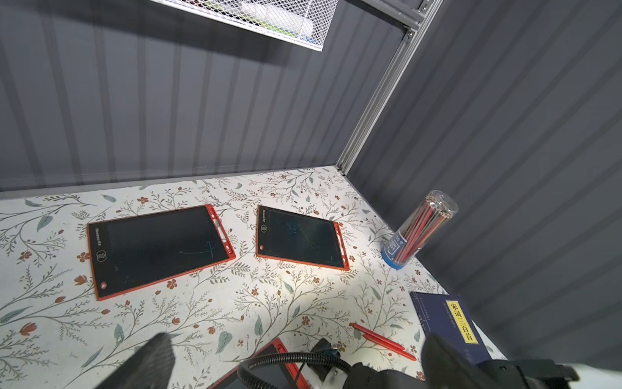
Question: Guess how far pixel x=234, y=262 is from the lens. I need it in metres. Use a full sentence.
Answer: In camera coordinates, pixel x=234, y=262 has a depth of 0.491m.

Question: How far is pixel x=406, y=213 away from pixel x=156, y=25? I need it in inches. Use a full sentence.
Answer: Between pixel x=406, y=213 and pixel x=156, y=25, the distance is 29.6in.

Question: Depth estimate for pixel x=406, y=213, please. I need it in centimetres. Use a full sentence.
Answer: The distance between the lens and pixel x=406, y=213 is 81.8cm.

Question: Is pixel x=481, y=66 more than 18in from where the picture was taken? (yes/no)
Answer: Yes.

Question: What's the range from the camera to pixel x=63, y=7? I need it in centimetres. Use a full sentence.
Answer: Pixel x=63, y=7 has a depth from the camera of 33.4cm.

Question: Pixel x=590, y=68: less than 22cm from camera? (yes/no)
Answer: No.

